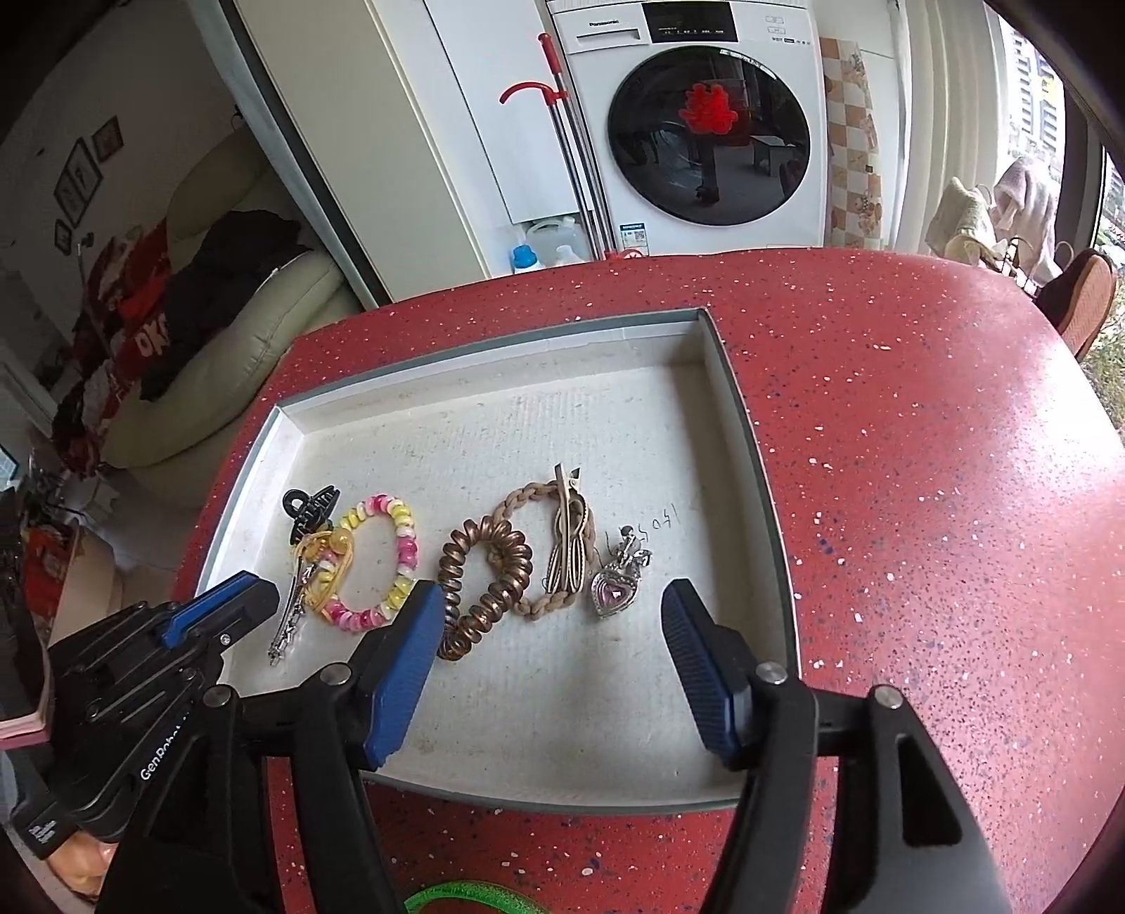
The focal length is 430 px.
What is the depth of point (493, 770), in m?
0.14
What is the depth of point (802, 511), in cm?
16.1
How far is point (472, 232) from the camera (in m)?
0.78
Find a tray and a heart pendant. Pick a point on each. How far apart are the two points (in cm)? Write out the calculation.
Tray: pixel (564, 709), depth: about 14.2 cm
Heart pendant: pixel (611, 591), depth: about 15.8 cm
Difference in the image plane: about 4.5 cm
Depth difference = 15.8 - 14.2 = 1.6 cm
Straight-line distance = sqrt(difference in the image plane^2 + depth difference^2) = sqrt(4.5^2 + 1.6^2) = 4.8 cm
